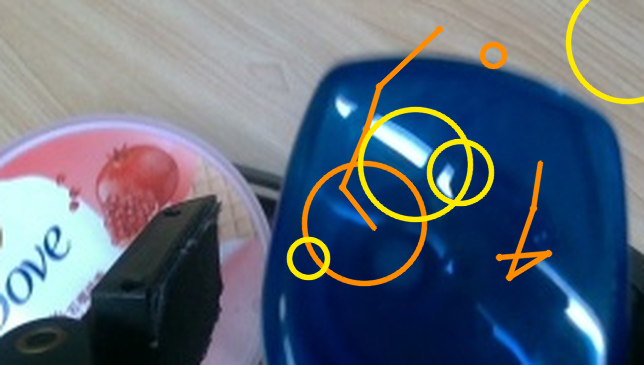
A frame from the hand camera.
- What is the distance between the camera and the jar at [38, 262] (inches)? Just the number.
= 5.5
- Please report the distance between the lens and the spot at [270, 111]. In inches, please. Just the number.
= 9.3
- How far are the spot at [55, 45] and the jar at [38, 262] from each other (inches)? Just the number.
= 5.5
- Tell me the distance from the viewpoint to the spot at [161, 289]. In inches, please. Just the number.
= 2.9
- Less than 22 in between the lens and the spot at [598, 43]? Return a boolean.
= True
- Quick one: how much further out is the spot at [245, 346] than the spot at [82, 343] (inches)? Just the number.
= 2.7
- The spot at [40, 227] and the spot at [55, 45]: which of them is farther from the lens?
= spot at [55, 45]
